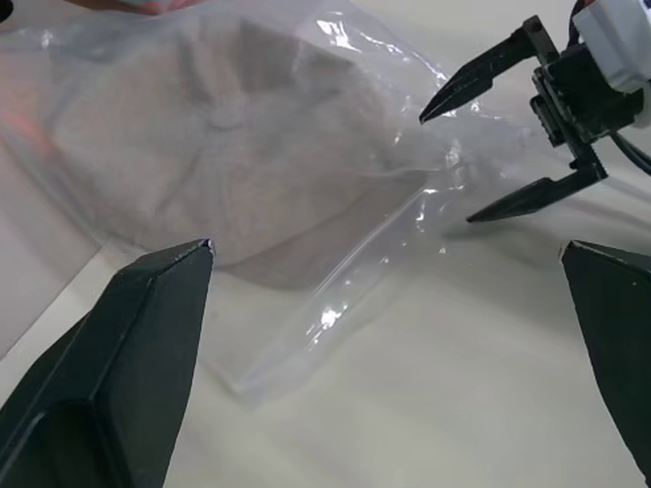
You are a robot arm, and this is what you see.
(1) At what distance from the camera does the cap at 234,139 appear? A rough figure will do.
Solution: 35 cm
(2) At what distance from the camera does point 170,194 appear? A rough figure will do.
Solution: 32 cm
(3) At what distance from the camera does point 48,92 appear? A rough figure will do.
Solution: 38 cm
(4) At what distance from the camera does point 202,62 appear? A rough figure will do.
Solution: 40 cm
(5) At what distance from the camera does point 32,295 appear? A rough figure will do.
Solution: 28 cm
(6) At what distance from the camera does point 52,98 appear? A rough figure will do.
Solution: 38 cm
